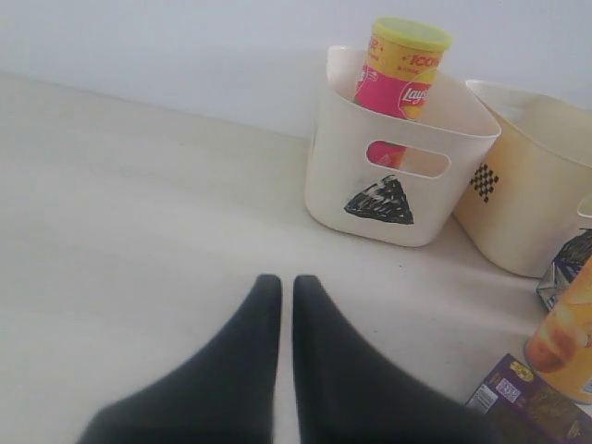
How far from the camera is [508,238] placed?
48.7cm

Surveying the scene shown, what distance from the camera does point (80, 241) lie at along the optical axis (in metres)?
0.398

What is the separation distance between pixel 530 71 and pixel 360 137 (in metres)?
0.358

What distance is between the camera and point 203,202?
49.2 centimetres

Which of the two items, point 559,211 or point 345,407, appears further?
point 559,211

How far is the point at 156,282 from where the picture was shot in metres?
0.377

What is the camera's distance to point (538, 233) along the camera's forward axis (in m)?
0.467

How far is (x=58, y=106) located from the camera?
1.990ft

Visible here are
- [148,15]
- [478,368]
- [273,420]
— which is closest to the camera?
[273,420]

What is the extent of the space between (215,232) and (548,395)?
306 millimetres

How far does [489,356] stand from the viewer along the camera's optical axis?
1.280 feet

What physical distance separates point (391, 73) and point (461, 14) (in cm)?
26.5

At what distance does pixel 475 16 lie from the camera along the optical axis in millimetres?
595

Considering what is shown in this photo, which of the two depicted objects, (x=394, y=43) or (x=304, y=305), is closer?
(x=304, y=305)

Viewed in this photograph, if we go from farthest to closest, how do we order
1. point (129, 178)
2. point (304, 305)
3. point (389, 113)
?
point (129, 178) > point (389, 113) > point (304, 305)

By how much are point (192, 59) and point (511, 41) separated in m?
0.430

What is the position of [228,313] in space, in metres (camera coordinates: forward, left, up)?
(0.366, 0.053, -0.090)

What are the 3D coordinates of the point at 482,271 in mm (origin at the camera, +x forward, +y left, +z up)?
(496, -204, -76)

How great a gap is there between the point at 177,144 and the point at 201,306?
0.283 metres

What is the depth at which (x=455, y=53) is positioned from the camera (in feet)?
2.042

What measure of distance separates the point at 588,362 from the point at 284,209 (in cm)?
30.9

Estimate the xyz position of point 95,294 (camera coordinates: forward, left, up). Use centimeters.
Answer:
(35.3, 15.2, -7.2)
